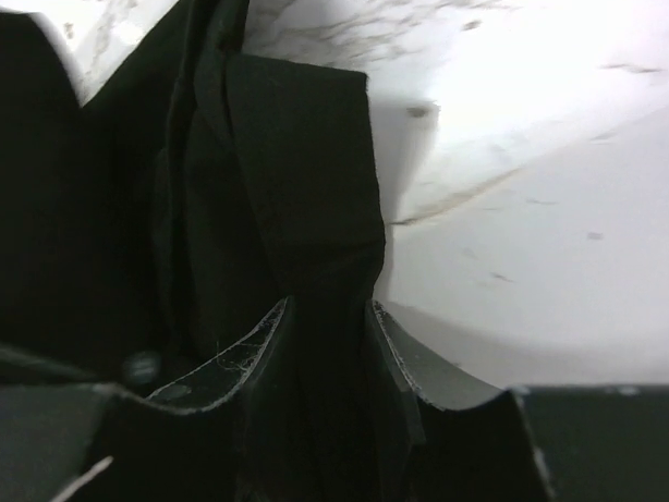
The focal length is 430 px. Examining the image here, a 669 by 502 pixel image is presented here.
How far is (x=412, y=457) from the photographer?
0.065 meters

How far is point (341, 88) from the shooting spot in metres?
0.132

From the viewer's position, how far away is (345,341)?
14.1 centimetres

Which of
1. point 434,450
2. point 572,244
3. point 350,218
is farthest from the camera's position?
point 350,218

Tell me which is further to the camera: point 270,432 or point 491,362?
point 491,362

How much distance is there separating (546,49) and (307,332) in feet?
0.355

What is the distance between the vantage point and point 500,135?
0.401 ft

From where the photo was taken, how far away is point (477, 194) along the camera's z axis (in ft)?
0.419

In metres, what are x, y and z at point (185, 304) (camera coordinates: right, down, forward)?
(-0.061, 0.022, 0.176)

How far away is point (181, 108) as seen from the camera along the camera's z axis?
0.168 metres

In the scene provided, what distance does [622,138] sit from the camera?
106mm

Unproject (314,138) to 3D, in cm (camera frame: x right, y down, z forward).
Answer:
(-0.6, -3.5, 13.3)

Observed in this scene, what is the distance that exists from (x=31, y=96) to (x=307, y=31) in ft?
0.360

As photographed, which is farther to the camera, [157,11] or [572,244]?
[157,11]

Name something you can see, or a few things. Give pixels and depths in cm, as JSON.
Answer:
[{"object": "shirt", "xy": [304, 178], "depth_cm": 13.4}]

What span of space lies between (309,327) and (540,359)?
0.071 metres

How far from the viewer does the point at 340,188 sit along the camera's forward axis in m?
0.135

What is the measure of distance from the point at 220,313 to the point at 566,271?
11.5 centimetres
